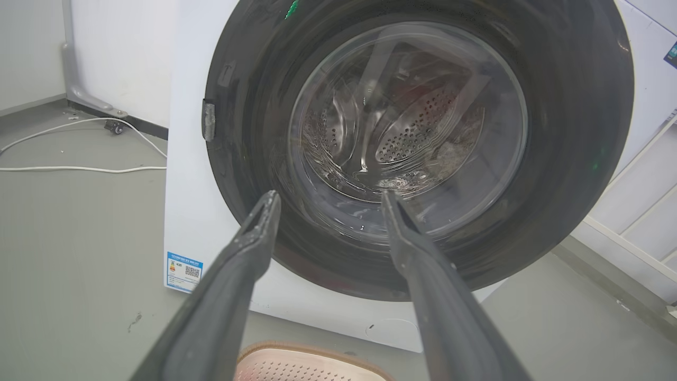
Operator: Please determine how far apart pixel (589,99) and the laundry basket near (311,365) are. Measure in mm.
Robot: 557mm.
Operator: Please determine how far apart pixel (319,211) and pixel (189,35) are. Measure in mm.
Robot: 297mm.
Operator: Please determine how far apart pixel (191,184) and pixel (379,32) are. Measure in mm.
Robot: 361mm.
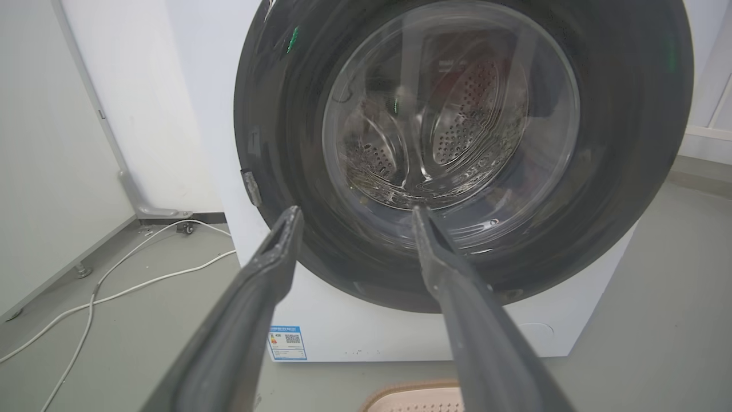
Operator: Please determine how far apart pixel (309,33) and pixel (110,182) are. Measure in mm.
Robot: 1098mm.
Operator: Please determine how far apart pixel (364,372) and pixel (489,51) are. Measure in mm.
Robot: 639mm.
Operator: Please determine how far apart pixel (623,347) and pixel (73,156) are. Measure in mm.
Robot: 1576mm.
